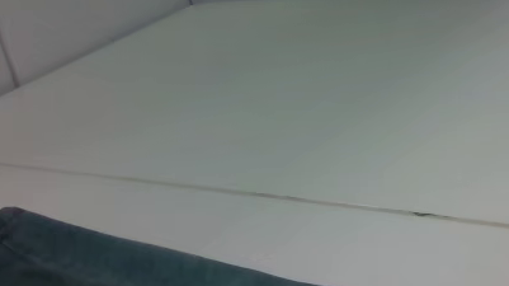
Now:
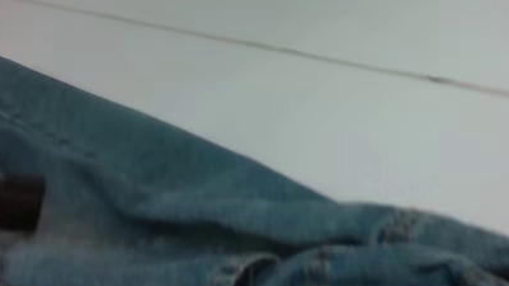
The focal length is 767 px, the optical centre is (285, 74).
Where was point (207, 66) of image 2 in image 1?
[217, 212]
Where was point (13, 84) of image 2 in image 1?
[44, 232]
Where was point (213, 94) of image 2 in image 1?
[224, 233]
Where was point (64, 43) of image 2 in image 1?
[86, 201]
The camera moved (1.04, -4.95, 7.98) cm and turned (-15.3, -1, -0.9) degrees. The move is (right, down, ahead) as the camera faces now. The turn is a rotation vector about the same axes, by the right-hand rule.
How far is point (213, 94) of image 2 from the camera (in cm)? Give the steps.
Match in image 1: (224, 233)
Lens distortion: small
With the camera's turn undone = (224, 233) rotated by (15.3, 1, 0.9) degrees = (238, 25)
Shift in y = 25 - 94 = -69 px
Pixels from centre = 25 - 74 = -49 px
Depth = (focal length * move down - pixels from centre * move ahead) / shift = (767 * (-4.95) - (-49) * 7.98) / (-69) = (-3796.65 - (-391.02)) / (-69) = -3405.63 / (-69) = 49.4 cm
